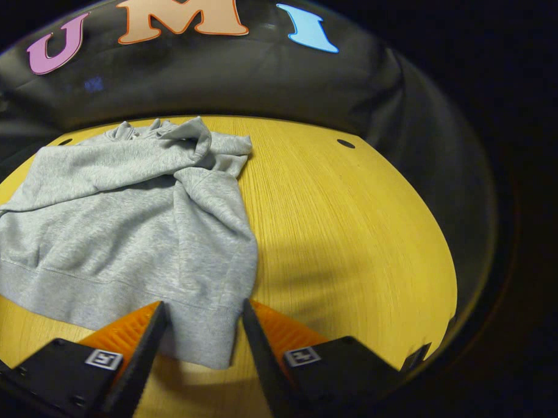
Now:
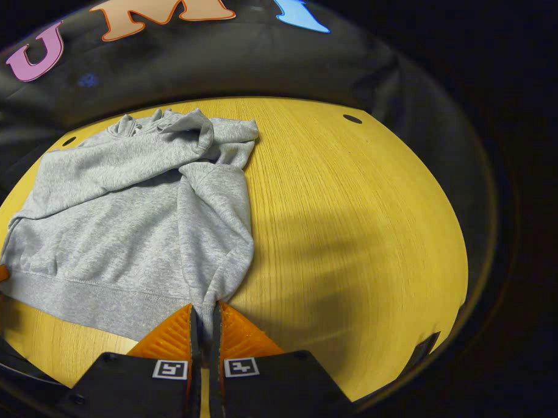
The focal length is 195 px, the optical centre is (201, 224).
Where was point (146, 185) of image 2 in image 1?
[139, 188]
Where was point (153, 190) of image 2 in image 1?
[146, 193]
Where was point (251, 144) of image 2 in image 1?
[245, 158]
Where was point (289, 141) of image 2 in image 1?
[282, 161]
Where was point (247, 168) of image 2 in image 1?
[240, 179]
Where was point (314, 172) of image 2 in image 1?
[305, 191]
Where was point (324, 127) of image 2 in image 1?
[317, 150]
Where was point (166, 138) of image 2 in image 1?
[163, 144]
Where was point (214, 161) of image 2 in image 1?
[210, 168]
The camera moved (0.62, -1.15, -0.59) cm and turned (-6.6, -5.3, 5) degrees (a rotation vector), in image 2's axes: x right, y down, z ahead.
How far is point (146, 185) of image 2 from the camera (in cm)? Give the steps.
Same point in image 1: (139, 188)
Lens distortion: too large to triangulate
Estimated depth ≈ 24.3 cm
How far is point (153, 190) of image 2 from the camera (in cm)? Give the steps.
Same point in image 1: (146, 193)
Lens distortion: too large to triangulate
Estimated depth ≈ 23.5 cm
